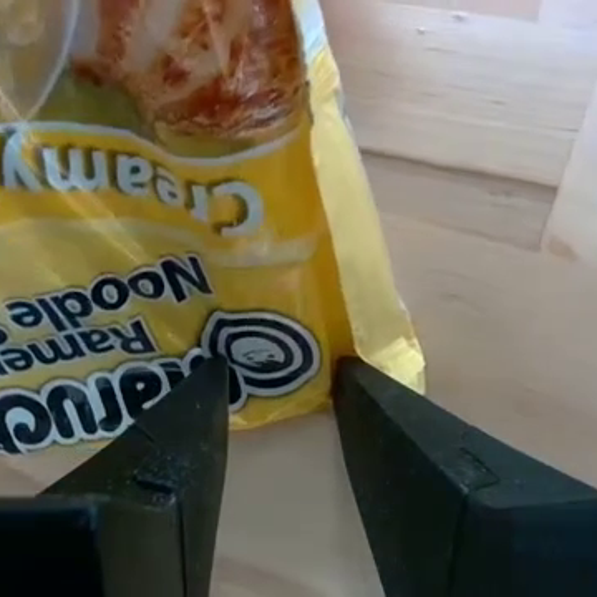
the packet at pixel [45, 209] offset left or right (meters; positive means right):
-0.046
